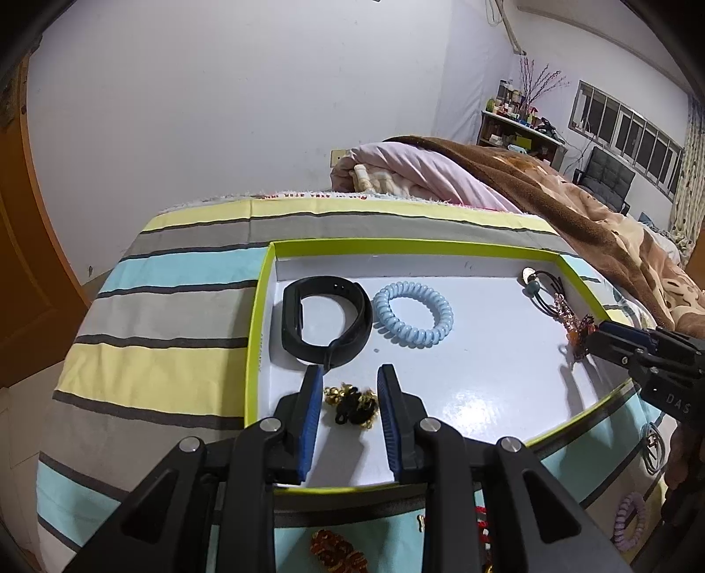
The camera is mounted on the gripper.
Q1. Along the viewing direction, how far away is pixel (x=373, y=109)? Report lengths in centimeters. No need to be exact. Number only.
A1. 114

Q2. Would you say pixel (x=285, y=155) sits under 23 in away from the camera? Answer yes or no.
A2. no

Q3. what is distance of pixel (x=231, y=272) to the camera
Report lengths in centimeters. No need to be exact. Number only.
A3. 20

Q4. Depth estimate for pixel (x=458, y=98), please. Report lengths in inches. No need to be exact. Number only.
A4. 55

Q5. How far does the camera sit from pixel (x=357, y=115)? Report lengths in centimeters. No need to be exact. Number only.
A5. 112

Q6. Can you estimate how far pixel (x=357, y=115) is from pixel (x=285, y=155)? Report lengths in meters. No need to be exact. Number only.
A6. 0.43

